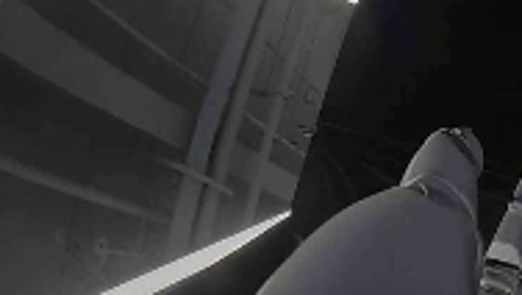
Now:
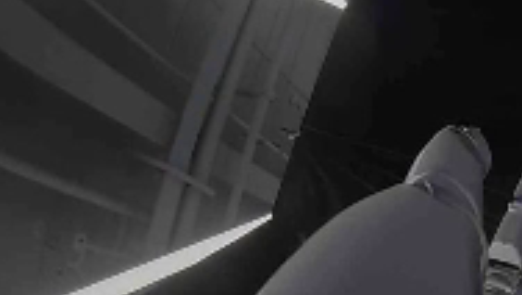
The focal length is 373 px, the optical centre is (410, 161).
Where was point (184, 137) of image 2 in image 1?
[201, 139]
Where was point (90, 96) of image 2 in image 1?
[106, 102]
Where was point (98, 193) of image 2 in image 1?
[117, 198]
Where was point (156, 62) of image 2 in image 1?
[171, 66]
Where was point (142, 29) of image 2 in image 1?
[156, 34]
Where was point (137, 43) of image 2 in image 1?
[151, 48]
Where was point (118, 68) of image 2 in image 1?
[133, 73]
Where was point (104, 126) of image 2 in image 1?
[121, 132]
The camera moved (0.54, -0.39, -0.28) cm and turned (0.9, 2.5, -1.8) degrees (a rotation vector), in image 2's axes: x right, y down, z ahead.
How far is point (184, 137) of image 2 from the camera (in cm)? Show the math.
Same point in image 1: (201, 139)
Lens distortion: too large to triangulate
Depth by eye: about 197.8 cm
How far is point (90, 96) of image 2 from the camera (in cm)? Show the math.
Same point in image 1: (106, 102)
Lens distortion: too large to triangulate
Depth by eye: about 155.3 cm
